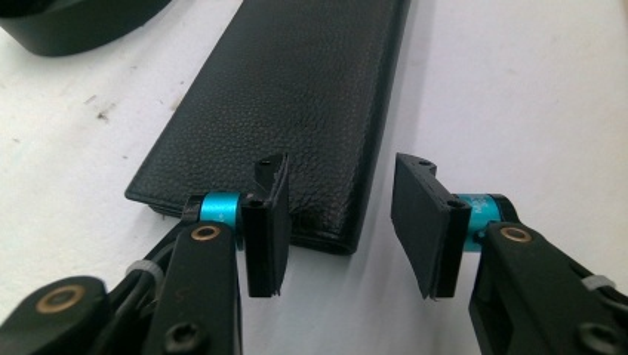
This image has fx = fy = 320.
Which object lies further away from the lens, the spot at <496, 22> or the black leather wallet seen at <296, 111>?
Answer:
the spot at <496, 22>
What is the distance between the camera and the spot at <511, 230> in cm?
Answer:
7.1 cm
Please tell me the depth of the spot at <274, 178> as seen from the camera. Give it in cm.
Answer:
8.6 cm
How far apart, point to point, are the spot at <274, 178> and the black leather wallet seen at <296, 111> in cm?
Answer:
6.0 cm
